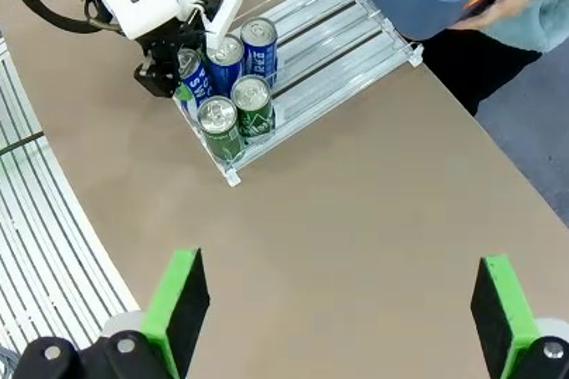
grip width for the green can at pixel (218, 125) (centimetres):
4.3
